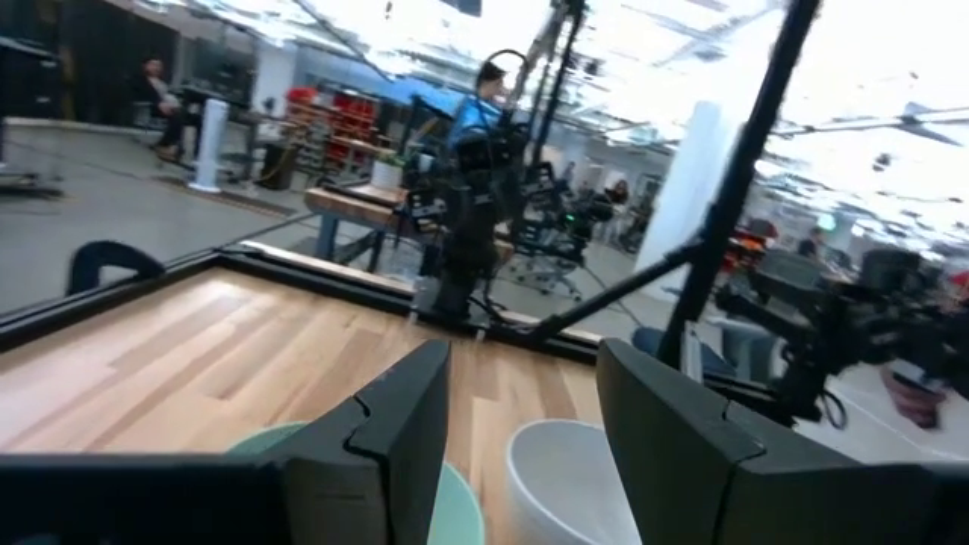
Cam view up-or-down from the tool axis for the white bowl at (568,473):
down
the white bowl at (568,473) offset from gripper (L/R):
5.5 cm to the right
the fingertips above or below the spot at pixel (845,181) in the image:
below
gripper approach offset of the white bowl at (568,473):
22.6 cm
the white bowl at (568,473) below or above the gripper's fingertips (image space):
below
